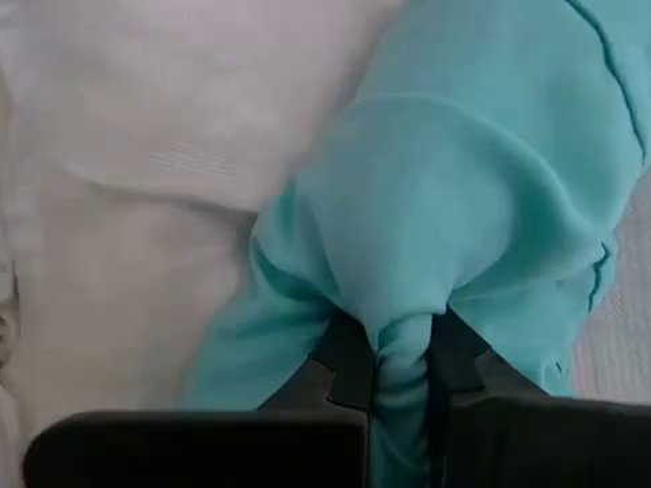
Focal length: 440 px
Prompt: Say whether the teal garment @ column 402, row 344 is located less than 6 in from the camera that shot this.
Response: Yes.

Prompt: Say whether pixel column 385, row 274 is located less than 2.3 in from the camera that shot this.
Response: No.

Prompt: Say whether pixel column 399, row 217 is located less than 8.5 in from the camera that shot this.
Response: Yes.

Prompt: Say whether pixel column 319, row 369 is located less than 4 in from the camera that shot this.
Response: Yes.

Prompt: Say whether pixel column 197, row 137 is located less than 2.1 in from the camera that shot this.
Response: No.

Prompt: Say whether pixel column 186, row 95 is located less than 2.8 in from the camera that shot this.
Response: No.

